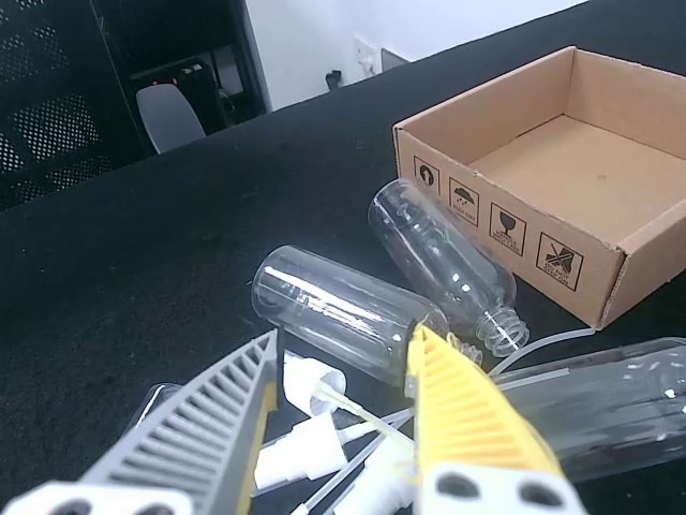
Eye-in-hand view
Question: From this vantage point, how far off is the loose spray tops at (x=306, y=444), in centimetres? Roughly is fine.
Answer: 22 cm

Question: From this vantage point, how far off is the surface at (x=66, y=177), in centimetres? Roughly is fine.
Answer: 72 cm

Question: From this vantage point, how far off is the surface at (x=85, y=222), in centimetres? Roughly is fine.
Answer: 42 cm

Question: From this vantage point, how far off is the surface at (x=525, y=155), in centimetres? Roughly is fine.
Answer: 40 cm

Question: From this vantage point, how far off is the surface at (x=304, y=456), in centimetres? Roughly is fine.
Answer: 22 cm

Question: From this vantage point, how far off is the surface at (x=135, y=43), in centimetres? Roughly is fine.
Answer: 146 cm

